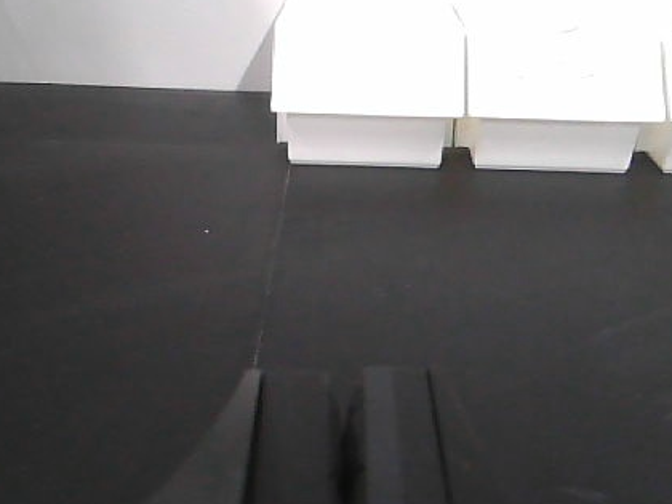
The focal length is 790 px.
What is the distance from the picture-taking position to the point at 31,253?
1.707ft

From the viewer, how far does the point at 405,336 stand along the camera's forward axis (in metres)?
0.447

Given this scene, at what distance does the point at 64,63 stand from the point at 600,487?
2.325 ft

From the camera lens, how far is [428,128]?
650 mm

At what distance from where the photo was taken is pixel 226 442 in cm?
9.6

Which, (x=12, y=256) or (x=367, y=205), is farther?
(x=367, y=205)

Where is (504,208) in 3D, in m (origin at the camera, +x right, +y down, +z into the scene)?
(0.128, -0.033, 0.600)

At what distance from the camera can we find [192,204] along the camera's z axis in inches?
23.44

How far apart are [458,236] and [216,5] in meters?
0.408

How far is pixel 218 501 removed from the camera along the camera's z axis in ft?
0.277

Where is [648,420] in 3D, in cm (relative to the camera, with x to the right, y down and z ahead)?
(15.2, 8.2, 38.9)

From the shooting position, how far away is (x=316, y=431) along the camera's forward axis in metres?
0.100

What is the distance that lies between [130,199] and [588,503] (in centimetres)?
39.6

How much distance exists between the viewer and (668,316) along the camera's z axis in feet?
1.549

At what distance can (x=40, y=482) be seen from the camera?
0.345 meters

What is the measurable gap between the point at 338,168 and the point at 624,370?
315 millimetres

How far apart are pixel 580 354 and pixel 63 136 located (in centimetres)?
49.4

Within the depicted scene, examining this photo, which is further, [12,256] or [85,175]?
[85,175]

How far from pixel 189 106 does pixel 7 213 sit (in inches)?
10.72

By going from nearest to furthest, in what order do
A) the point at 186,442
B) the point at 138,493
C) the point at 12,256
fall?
1. the point at 138,493
2. the point at 186,442
3. the point at 12,256

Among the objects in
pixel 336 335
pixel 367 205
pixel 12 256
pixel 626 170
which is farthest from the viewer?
pixel 626 170

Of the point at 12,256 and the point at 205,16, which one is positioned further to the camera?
the point at 205,16

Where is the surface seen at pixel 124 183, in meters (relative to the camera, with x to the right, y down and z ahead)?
(-0.168, -0.055, 0.626)
